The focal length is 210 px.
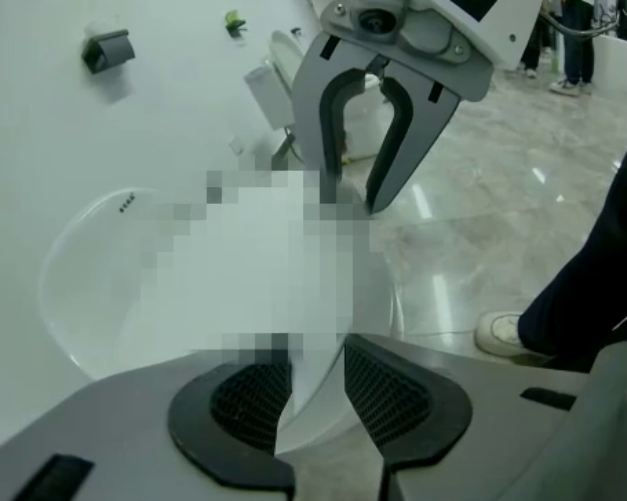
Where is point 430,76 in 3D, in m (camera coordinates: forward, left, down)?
(0.083, -0.065, -0.094)

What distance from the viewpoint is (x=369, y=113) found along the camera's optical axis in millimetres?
961

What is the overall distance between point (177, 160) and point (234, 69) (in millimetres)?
897

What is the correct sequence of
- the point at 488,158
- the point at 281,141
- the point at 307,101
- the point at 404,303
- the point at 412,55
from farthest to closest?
the point at 281,141
the point at 488,158
the point at 404,303
the point at 307,101
the point at 412,55

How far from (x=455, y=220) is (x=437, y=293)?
29.8cm

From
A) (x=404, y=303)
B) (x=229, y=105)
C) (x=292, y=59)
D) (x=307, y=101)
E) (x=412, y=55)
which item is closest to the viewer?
(x=412, y=55)

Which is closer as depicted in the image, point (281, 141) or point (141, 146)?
point (141, 146)

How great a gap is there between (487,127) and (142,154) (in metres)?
1.763

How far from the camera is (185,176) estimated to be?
2.659ft

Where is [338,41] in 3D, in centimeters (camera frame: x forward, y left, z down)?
(9.0, -1.5, -12.4)

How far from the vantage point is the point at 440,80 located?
82 mm

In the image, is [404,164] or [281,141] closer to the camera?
[404,164]

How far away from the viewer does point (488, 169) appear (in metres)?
0.728

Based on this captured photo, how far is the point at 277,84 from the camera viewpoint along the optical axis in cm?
83.7

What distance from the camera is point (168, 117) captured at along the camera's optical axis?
2.317 feet

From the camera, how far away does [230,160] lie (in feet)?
3.528

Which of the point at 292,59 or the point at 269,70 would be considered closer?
the point at 269,70

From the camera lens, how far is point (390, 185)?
0.129 m

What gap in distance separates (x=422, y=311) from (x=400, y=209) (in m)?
0.423

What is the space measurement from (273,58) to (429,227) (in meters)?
1.046

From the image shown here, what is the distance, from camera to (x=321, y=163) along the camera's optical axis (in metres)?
0.134

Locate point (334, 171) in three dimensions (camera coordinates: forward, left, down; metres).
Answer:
(0.136, -0.014, -0.054)

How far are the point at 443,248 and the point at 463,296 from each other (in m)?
0.179
